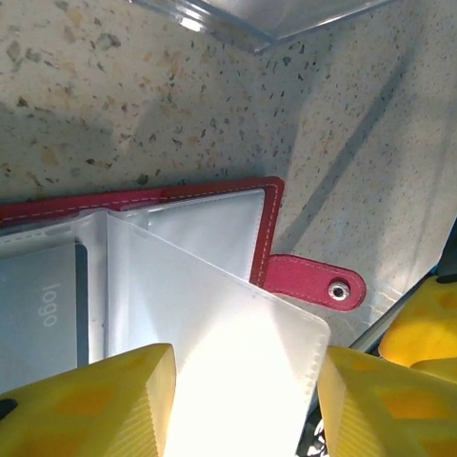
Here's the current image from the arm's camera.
Q: tool tip to the pale blue-grey credit card at (x=8, y=320), distance please
Use millimeters. Roughly is fine.
A: 57 millimeters
